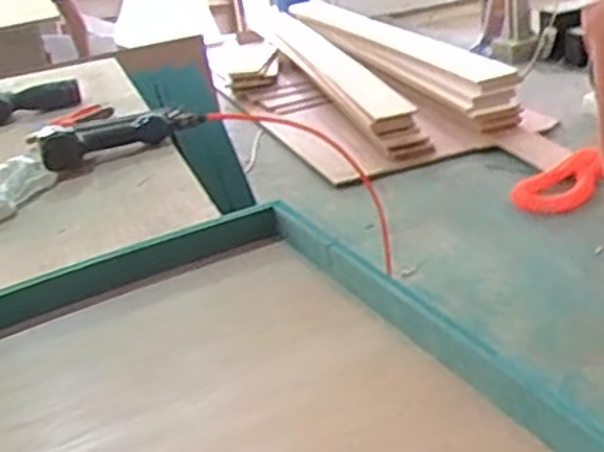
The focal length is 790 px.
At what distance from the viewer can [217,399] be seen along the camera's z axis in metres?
0.574

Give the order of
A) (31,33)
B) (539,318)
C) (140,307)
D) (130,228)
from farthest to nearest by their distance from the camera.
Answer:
(31,33)
(539,318)
(130,228)
(140,307)

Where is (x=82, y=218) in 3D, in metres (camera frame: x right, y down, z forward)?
(-0.275, -0.010, 0.981)

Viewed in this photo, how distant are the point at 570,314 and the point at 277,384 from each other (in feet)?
5.401

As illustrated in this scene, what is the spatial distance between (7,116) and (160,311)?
87.2 centimetres

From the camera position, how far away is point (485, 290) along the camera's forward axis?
2.193 metres

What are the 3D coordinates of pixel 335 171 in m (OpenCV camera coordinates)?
(0.124, -0.200, 2.895)

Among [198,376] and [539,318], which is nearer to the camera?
[198,376]

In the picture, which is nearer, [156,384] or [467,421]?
[467,421]

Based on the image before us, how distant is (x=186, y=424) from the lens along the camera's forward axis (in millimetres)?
553

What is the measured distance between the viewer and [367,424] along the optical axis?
0.534 metres

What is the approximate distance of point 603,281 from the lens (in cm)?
219.6

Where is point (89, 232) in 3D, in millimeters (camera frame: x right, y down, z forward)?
(-253, 8, 934)

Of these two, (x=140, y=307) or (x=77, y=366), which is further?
(x=140, y=307)

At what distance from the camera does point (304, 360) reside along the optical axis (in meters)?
0.605

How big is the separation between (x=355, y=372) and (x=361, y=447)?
8.3cm

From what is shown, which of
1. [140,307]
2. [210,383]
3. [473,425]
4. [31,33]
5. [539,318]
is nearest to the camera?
[473,425]

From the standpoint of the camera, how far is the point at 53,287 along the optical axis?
72.2 centimetres

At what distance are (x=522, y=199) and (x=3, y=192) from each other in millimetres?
1972

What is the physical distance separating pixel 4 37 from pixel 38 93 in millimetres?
1207

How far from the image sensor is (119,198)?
3.386ft

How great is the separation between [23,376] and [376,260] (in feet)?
6.423

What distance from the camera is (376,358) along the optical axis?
599 millimetres
